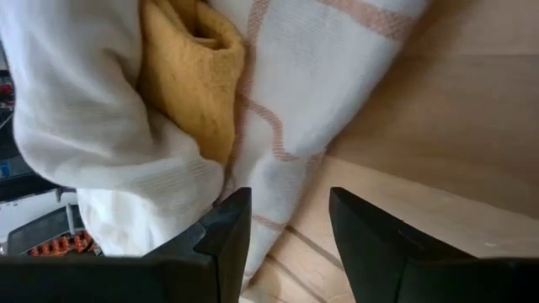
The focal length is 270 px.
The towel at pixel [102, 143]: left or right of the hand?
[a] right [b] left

[b] left

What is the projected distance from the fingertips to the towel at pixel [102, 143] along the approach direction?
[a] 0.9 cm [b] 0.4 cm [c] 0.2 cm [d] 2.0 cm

[d] 2.0 cm

